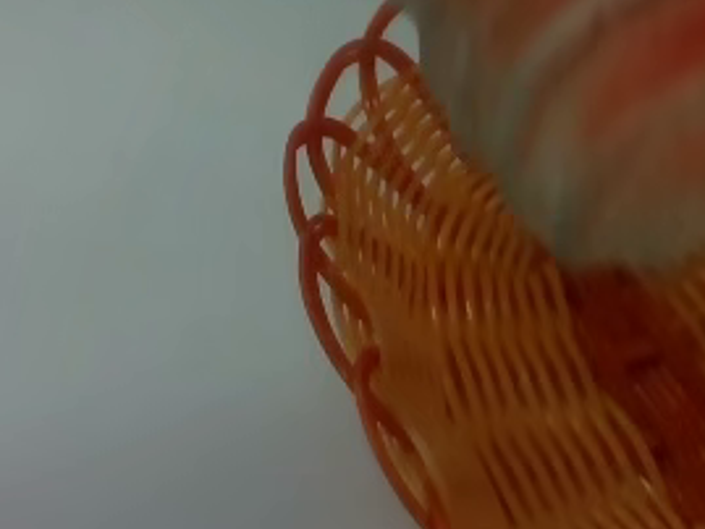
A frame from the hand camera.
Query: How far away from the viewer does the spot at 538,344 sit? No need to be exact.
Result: The depth is 30 centimetres.
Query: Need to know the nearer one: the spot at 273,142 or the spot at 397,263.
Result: The spot at 397,263 is the nearer one.
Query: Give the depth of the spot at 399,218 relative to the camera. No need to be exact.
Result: Close to 31 centimetres.
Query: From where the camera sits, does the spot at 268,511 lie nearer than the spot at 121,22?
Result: yes
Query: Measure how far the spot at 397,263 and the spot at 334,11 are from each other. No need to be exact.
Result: About 12 centimetres apart.
